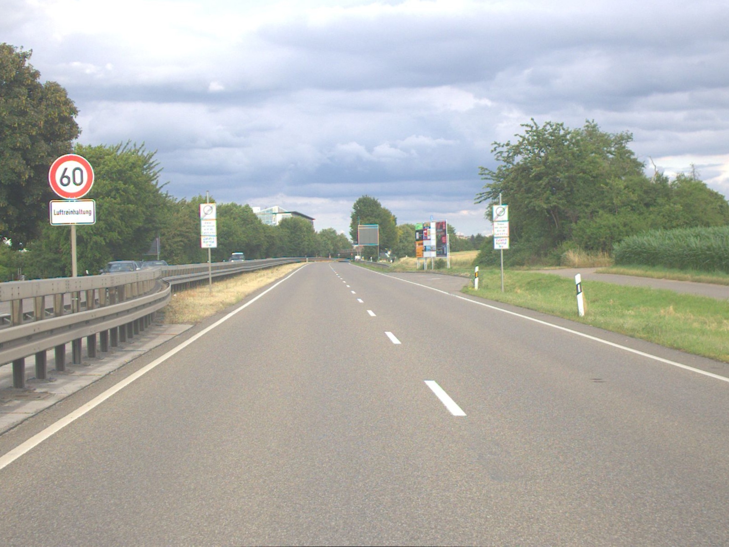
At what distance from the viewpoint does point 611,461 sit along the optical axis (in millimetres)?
11356

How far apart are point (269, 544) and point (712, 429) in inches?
254

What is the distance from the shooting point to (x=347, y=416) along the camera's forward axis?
14.5 meters

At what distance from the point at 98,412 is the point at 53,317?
370 centimetres

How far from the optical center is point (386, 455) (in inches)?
458

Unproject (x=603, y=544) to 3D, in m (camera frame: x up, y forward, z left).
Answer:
(-1.42, 8.24, -1.26)

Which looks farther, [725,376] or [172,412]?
[725,376]

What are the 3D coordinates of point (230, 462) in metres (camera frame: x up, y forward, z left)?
(-1.35, 11.18, 0.96)

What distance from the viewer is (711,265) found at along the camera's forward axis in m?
62.4

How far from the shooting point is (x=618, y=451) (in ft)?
39.7

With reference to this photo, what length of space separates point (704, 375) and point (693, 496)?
9.73m

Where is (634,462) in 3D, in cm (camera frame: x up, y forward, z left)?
(-136, 1133, -196)

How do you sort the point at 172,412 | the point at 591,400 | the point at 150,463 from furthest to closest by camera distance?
the point at 591,400, the point at 172,412, the point at 150,463

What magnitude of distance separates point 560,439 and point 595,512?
3.56 meters

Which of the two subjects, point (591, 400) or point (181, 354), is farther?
point (181, 354)

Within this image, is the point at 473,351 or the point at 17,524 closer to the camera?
the point at 17,524

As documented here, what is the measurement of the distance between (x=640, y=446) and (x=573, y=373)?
24.6 feet

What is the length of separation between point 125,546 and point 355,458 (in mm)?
3716

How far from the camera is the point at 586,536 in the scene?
840 centimetres

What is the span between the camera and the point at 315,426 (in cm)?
1356

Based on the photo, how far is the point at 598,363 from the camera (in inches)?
846

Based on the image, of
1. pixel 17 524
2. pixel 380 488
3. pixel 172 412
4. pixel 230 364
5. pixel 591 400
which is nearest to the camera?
pixel 17 524

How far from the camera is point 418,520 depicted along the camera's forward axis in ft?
29.3
